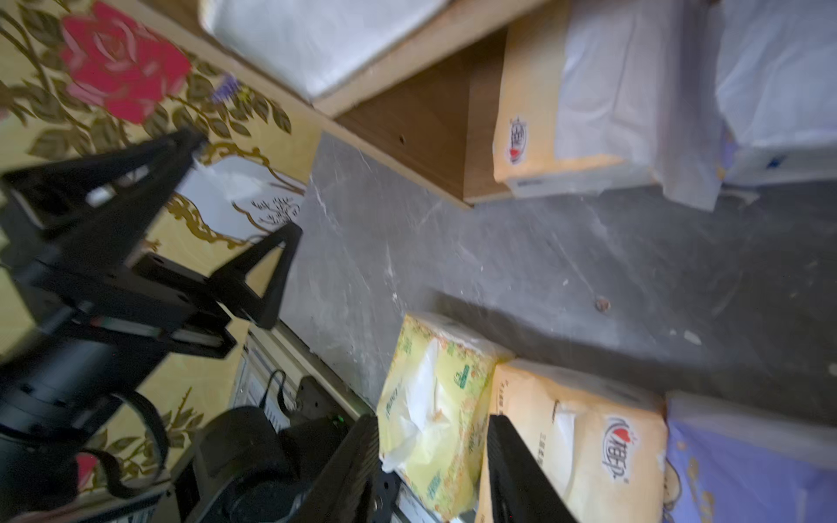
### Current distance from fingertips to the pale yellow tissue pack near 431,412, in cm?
About 14.6 centimetres.

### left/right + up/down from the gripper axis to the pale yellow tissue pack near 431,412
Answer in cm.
Right: 0.2 centimetres, down: 11.2 centimetres.

